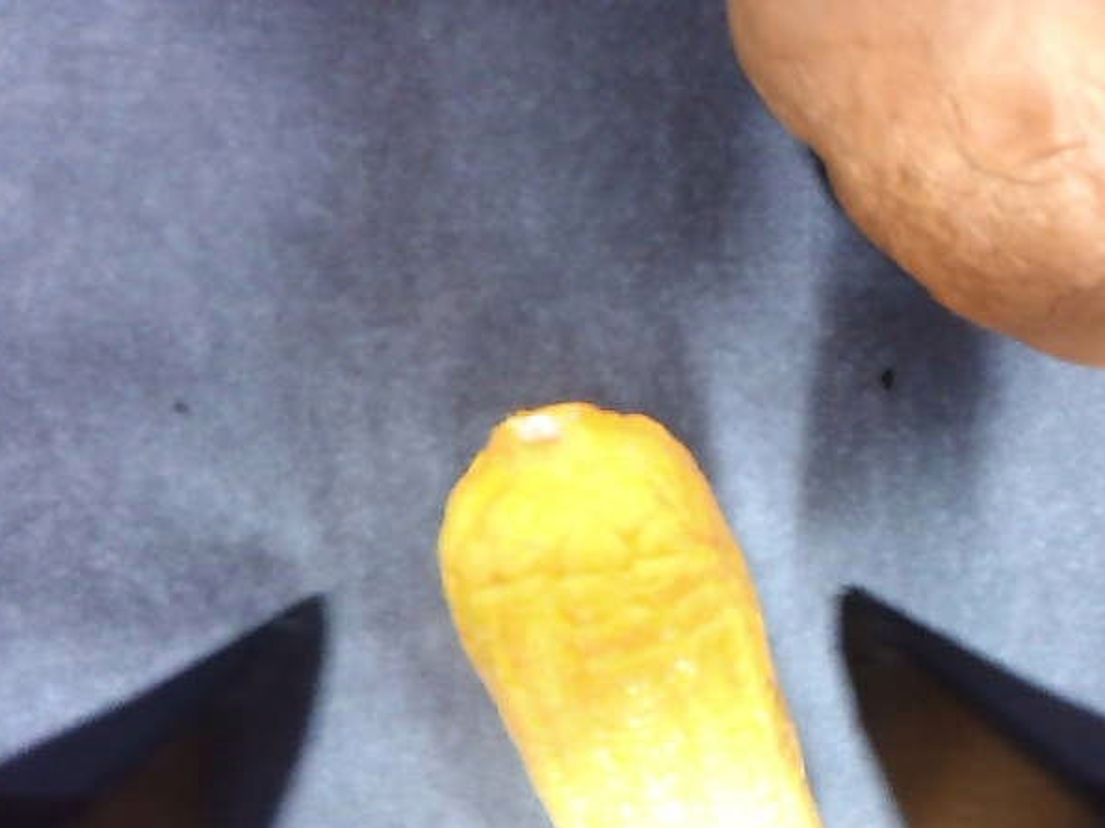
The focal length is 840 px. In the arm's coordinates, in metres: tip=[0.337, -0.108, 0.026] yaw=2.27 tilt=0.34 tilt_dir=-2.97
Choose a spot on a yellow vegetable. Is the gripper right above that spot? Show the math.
Yellow vegetable: pixel (626, 652)
Spot straight below the gripper: (583, 617)
Error right in the picture ≈ 0.001 m
Error up in the picture ≈ 0.002 m
Picture right, in the arm's axes = (cos(yaw), sin(yaw)) = (cos(2.27), sin(2.27)) = (-0.644, 0.765)
Picture up, in the arm's axes = (-sin(yaw), cos(yaw)) = (-0.765, -0.644)
Move = error right * picture right + error up * picture up = 0.001 * (-0.644, 0.765) + 0.002 * (-0.765, -0.644) = (-0.002, -0.001) m
Target = tip + move = (0.337, -0.108) + (-0.002, -0.001) = (0.335, -0.109) m
Length of the move = sqrt((-0.002)^2 + (-0.001)^2) = 0.002 m
Lined up (within 0.02 m)? 0.002 < 0.02, so yes
